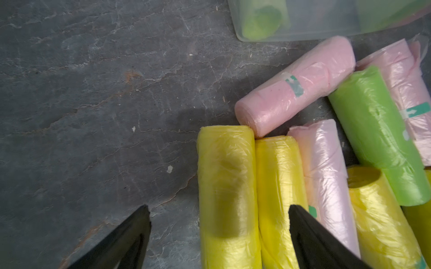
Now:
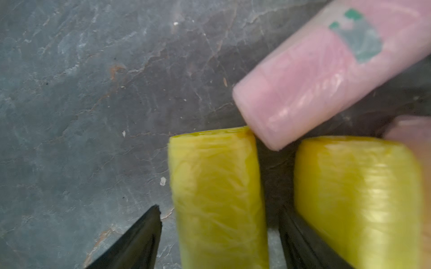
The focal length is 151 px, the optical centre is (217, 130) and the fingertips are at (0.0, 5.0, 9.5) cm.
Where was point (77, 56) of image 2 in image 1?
[87, 55]
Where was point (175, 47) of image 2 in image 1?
[189, 70]
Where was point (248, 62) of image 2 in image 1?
[238, 89]
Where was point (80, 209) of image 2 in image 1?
[61, 207]
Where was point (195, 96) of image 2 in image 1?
[202, 105]
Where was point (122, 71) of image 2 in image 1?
[139, 78]
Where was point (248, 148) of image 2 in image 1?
[252, 135]
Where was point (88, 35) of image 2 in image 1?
[105, 42]
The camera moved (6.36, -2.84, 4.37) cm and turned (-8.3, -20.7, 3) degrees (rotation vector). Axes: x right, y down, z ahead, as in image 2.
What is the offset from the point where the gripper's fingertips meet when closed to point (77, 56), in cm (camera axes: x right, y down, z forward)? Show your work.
Match in image 1: (87, 55)
Lens distortion: small
Corrected for the turn = (87, 55) rotated by (8.3, 20.7, -3) degrees = (153, 50)
Shift in x = 153 − 77 = 76 px
Pixels from centre = 153 − 217 = -64 px
Depth = (focal length × move right − pixels from centre × move ahead) ÷ shift = (151 × 6.36 − (-64) × 4.37) ÷ 76 = (960.36 − (-279.68)) ÷ 76 = 1240.04 ÷ 76 = 16.3 cm
Right of the camera ≈ -15.2 cm
Down from the camera ≈ -7.5 cm
From the fingertips = (right, down, depth) − fingertips = (-15.2, -7.5, 16.3) − (0.0, 5.0, 9.5) = (-15.2, -12.5, 6.8) cm
Between the fingers? no
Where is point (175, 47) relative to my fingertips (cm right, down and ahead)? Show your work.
Match in image 1: (189, 70)
Lens distortion: small
Corrected for the turn = (189, 70) rotated by (8.3, 20.7, -3) degrees = (240, 43)
Shift in x = 240 − 175 = 65 px
Pixels from centre = 240 − 217 = 23 px
Depth = (focal length × move right − pixels from centre × move ahead) ÷ shift = (151 × 6.36 − 23 × 4.37) ÷ 65 = (960.36 − 100.51) ÷ 65 = 859.85 ÷ 65 = 13.2 cm
Right of the camera ≈ -3.7 cm
Down from the camera ≈ -6.8 cm
From the fingertips = (right, down, depth) − fingertips = (-3.7, -6.8, 13.2) − (0.0, 5.0, 9.5) = (-3.7, -11.8, 3.7) cm
Between the fingers? no
